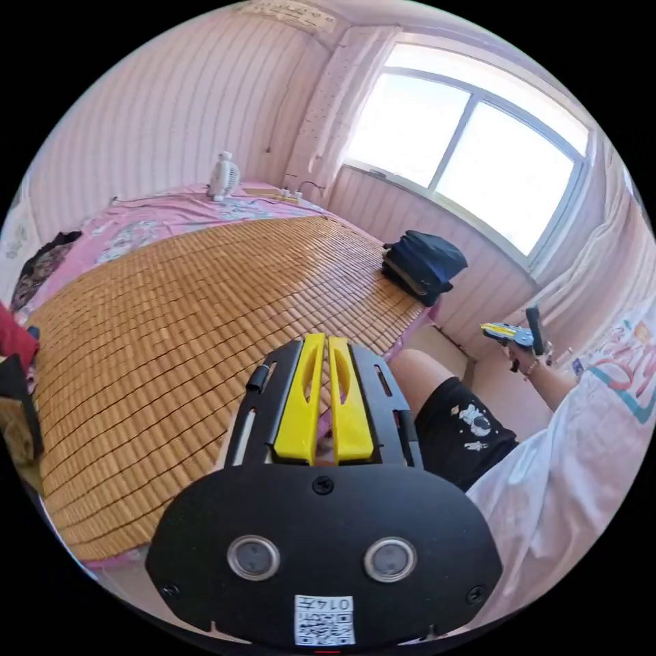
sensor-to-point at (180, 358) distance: 309 millimeters.
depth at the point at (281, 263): 621 millimeters.
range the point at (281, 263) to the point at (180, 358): 446 millimeters.
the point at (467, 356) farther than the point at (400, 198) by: 292 millimeters.
